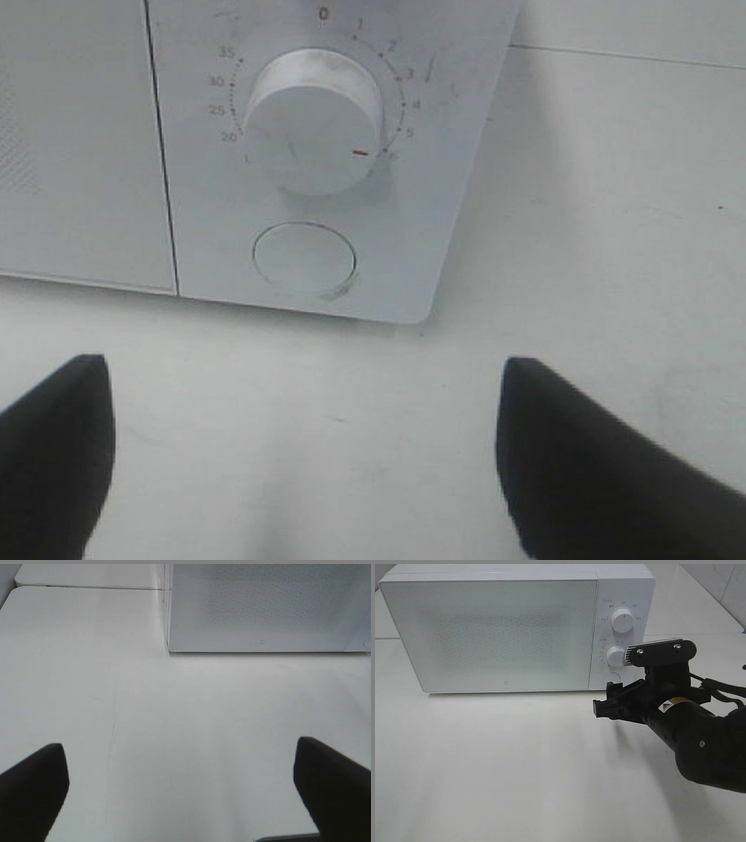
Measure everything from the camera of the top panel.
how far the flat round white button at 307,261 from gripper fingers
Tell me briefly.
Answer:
approx 12.2 centimetres
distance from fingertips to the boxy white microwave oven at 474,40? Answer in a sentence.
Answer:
The fingertips are 10.5 centimetres from the boxy white microwave oven at 474,40.
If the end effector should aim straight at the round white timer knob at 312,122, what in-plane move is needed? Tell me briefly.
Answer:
0.4 centimetres right and 3.3 centimetres up, roughly.
